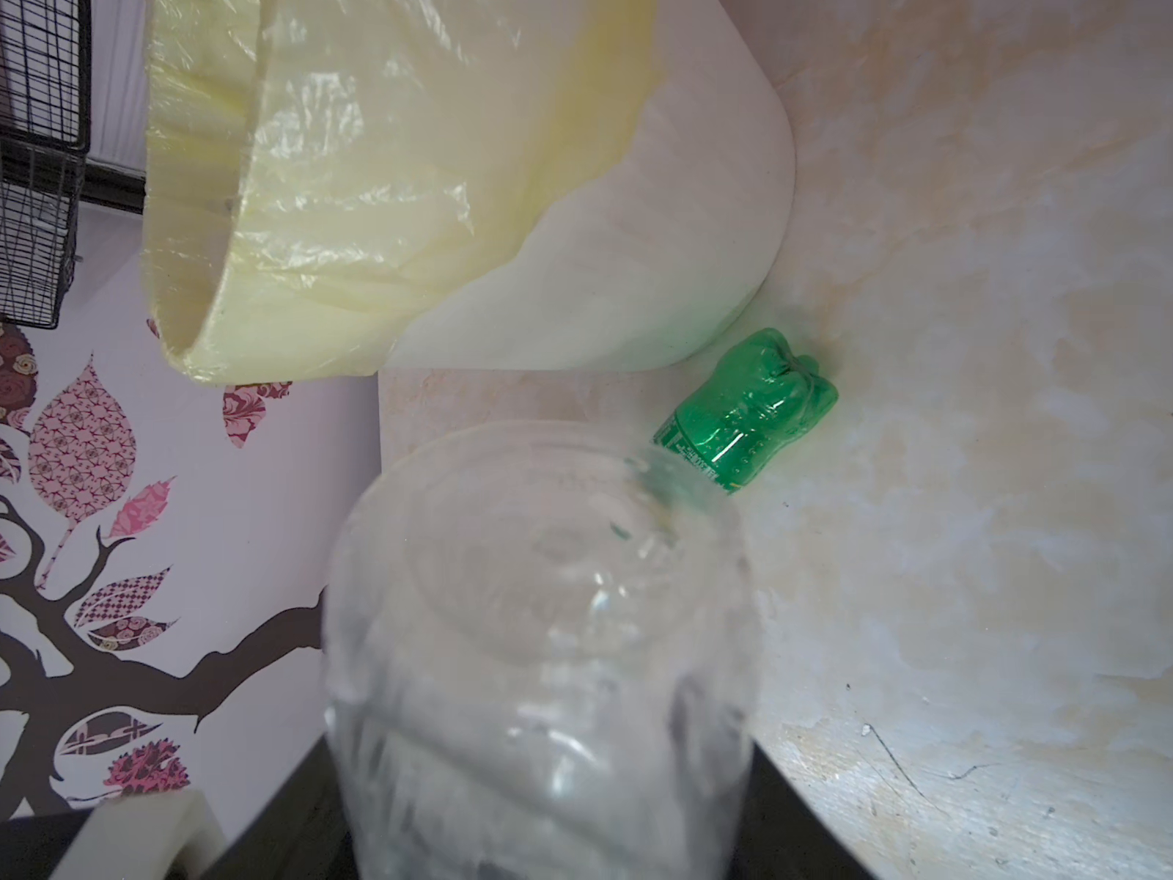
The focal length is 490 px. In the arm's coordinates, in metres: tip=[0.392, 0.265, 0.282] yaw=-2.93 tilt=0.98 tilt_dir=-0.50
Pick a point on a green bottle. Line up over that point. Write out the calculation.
Green bottle: pixel (764, 398)
Spot straight below the gripper: (890, 550)
Gap right in the picture ≈ -0.040 m
Gap up in the picture ≈ 0.078 m
Picture right, in the arm's axes = (cos(yaw), sin(yaw)) = (cos(-2.93), sin(-2.93)) = (-0.978, -0.210)
Picture up, in the arm's axes = (-sin(yaw), cos(yaw)) = (0.210, -0.978)
Move = gap right × picture right + gap up × picture up = -0.040 × (-0.978, -0.210) + 0.078 × (0.210, -0.978) = (0.056, -0.068) m
Goal = tip + move = (0.392, 0.265) + (0.056, -0.068) = (0.448, 0.197) m
Length of the move = √(0.056² + (-0.068)²) = 0.088 m
Lined up to begin with (within 0.02 m)? 0.088 ≥ 0.02, so no
